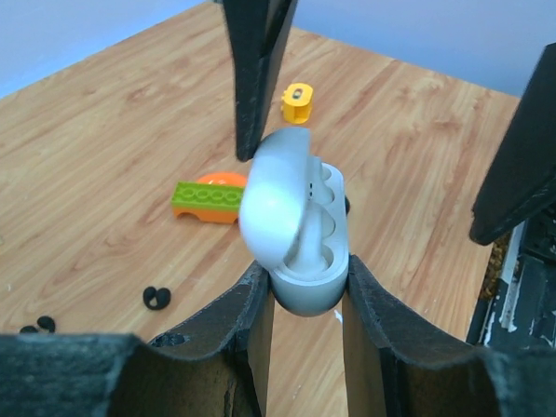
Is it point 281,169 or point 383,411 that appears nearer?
point 383,411

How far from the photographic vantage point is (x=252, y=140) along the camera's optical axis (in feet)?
0.424

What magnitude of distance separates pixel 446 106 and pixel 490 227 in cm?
57.9

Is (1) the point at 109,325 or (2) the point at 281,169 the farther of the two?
(1) the point at 109,325

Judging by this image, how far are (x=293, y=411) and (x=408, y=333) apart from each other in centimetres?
29.1

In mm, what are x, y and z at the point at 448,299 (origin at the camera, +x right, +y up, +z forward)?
(177, -94, 401)

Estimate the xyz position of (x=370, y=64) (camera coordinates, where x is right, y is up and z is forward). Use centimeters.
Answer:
(17.1, 26.6, 73.4)

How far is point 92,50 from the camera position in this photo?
2.409 feet

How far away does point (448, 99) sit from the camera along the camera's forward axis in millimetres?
662

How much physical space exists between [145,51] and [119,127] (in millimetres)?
222

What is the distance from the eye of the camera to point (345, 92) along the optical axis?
0.664 m

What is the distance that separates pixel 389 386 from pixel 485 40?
2.568ft

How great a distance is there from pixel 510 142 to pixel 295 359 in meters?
0.282

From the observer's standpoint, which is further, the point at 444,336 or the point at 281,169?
the point at 281,169

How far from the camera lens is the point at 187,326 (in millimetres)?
85

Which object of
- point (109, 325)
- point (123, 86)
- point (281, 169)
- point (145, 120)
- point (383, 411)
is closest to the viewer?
point (383, 411)

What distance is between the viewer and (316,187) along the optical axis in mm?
138

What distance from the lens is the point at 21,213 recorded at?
475 millimetres

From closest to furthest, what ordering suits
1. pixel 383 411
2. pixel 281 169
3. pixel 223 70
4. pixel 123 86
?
pixel 383 411, pixel 281 169, pixel 123 86, pixel 223 70

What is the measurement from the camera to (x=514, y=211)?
125 millimetres

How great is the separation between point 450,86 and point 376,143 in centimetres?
23.6

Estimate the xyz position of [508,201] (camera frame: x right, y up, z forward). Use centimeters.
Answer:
(7.7, 0.2, 12.8)

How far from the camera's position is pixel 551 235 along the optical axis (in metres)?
0.449
